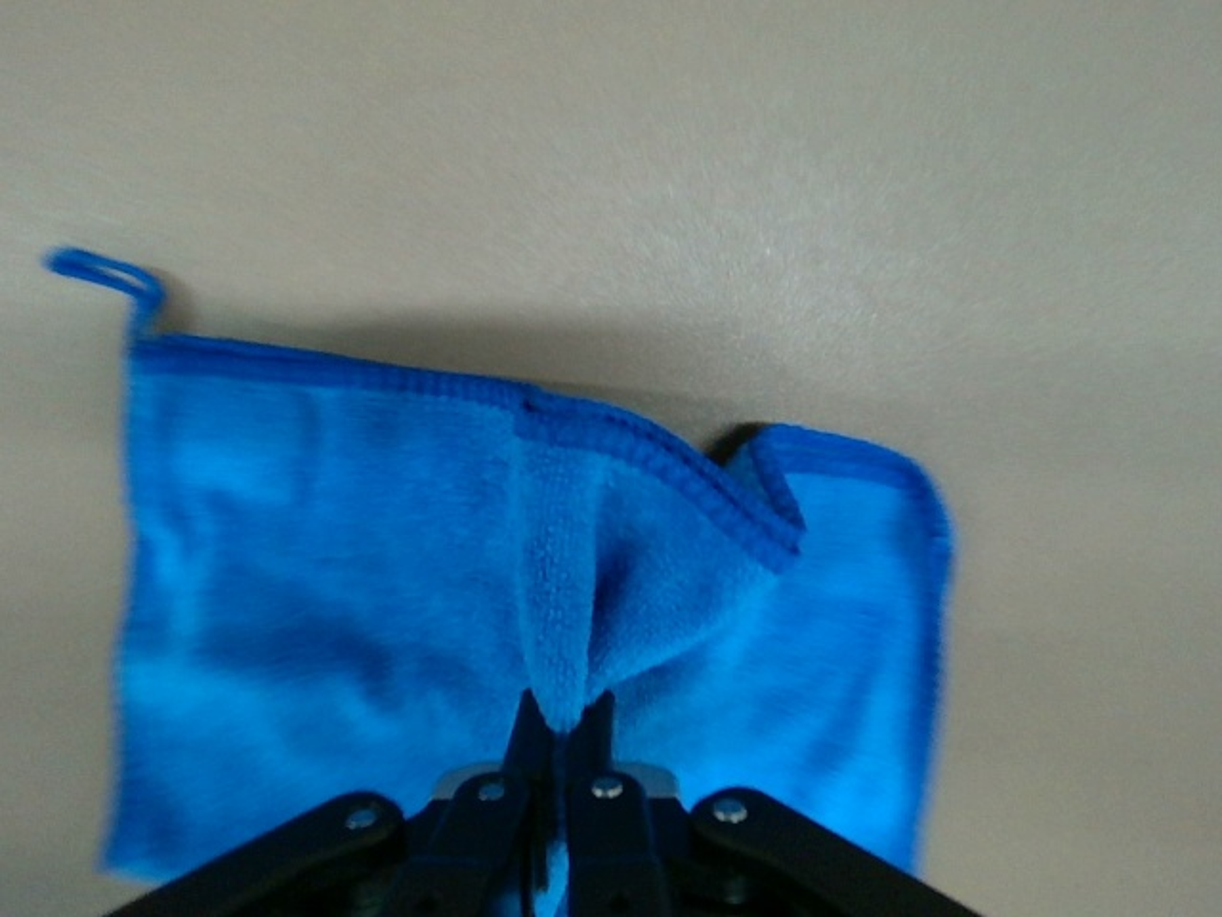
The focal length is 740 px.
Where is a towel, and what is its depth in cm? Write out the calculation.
Location: (384, 549)
Endpoints: (133, 565), (950, 552)
Span in pixels = √((950 − 133)² + (565 − 552)²) = 817 px
Actual span ≈ 20.1 cm
Depth = focal length × actual span ÷ span in pixels = 740 × 20.1 ÷ 817 = 18.2 cm
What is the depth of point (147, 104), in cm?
16.2
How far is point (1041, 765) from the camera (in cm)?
19.7
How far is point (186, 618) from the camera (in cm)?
18.0
